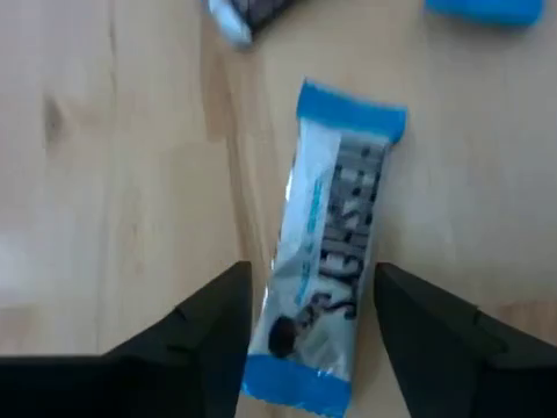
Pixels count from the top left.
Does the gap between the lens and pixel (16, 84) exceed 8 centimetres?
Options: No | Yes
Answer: Yes
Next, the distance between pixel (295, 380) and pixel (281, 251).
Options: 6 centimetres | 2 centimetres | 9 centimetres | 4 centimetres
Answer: 4 centimetres
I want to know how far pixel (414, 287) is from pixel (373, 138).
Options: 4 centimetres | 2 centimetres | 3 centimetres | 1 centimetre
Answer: 4 centimetres
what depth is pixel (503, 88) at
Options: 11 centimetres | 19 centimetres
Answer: 11 centimetres
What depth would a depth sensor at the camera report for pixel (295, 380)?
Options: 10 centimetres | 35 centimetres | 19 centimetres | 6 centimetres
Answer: 10 centimetres
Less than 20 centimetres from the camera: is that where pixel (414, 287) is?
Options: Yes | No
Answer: Yes
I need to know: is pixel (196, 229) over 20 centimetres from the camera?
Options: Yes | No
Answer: No
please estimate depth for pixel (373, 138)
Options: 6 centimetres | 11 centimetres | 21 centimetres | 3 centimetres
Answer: 11 centimetres
